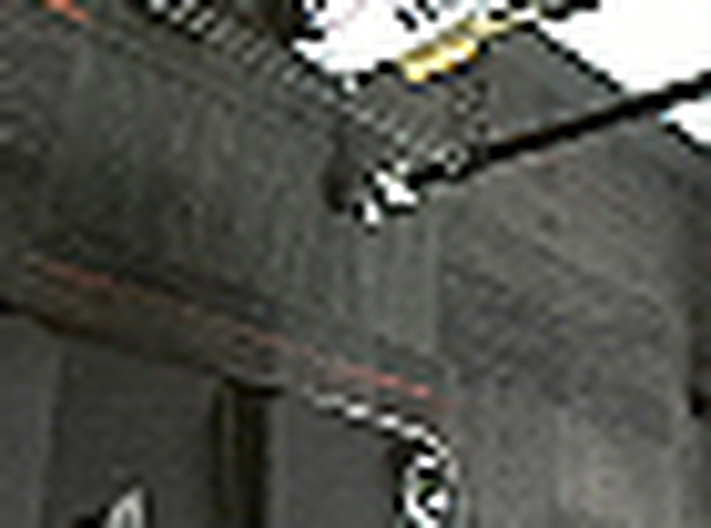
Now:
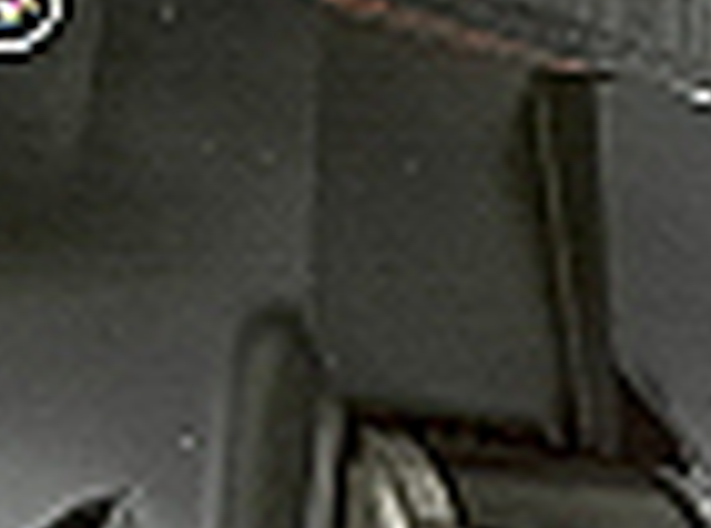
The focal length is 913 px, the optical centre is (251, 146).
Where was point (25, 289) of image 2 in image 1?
out of view
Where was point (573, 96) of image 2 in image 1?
[252, 413]
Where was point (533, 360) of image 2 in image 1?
out of view
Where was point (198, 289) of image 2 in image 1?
out of view
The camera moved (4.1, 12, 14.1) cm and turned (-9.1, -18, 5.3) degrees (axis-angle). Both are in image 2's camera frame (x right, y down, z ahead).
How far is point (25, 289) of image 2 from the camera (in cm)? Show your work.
In image 1: out of view, so can't triangulate
Depth: about 41.5 cm
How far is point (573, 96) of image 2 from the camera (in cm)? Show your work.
In image 1: (252, 413)
Lens distortion: small
With the camera's turn undone = (252, 413) rotated by (9.1, 18, -5.3) degrees = (563, 256)
Shift in y = 256 - 96 = 160 px
Pixels from centre = 256 - 146 = 110 px
Depth = (focal length * move down - pixels from centre * move ahead) / shift = (913 * 12 - 110 * 14.1) / 160 = (10956 - 1551) / 160 = 9405 / 160 = 58.8 cm
